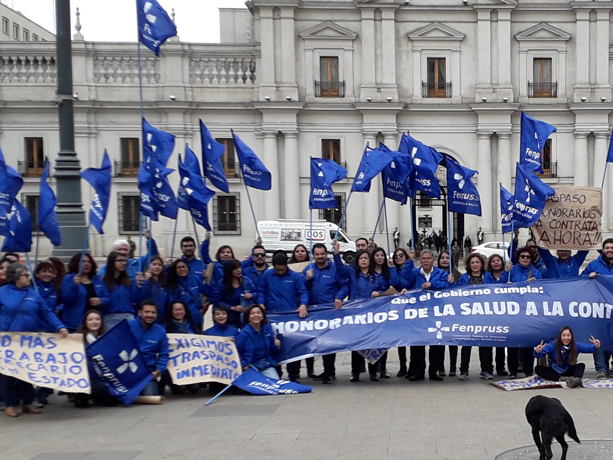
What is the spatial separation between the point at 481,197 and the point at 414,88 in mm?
6710

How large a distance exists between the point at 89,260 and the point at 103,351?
1.19 m

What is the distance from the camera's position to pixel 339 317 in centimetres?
1048

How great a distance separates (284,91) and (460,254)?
498 inches

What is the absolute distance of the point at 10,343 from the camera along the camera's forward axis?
9.10 m

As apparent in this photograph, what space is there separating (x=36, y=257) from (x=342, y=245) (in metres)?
26.1

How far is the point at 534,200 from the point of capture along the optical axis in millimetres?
11269

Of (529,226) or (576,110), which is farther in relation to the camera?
(576,110)

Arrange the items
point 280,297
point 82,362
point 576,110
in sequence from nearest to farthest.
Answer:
1. point 82,362
2. point 280,297
3. point 576,110

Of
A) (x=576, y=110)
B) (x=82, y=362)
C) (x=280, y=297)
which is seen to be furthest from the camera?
(x=576, y=110)

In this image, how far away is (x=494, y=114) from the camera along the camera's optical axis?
41021mm

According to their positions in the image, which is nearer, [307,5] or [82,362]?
[82,362]

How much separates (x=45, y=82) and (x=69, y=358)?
36642 mm

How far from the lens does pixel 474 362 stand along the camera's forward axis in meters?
12.4

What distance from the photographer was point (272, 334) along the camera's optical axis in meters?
10.3

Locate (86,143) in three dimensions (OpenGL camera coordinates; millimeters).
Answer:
(-10935, 4394, -42859)

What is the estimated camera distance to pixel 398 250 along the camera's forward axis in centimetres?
1154

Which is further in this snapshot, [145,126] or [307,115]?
[307,115]

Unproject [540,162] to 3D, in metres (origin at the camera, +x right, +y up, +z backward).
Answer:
(3.66, 1.07, -12.43)

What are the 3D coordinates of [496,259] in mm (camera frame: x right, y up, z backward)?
(2569, -401, -10804)

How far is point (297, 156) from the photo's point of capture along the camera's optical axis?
42.1m

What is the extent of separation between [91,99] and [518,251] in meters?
34.7

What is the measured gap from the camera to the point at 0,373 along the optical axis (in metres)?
9.30
